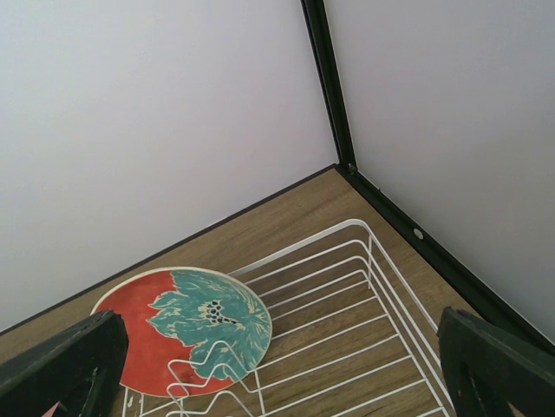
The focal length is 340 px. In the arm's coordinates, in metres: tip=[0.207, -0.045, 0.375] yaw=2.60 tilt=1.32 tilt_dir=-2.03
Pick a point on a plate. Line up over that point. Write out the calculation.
Plate: pixel (176, 310)
Where the gripper would land: below the image
Error right in the image ≈ -0.201 m
Error up in the image ≈ 0.180 m
Image right, in the arm's axes = (cos(yaw), sin(yaw)) = (cos(2.60), sin(2.60)) = (-0.857, 0.516)
Image up, in the arm's axes = (-sin(yaw), cos(yaw)) = (-0.516, -0.857)
Move = error right × image right + error up × image up = -0.201 × (-0.857, 0.516) + 0.180 × (-0.516, -0.857) = (0.079, -0.258) m
New position = tip + move = (0.207, -0.045) + (0.079, -0.258) = (0.286, -0.303) m
Length of the move = √(0.079² + (-0.258)²) = 0.270 m
Already lined up (within 0.02 m)? 0.270 ≥ 0.02, so no
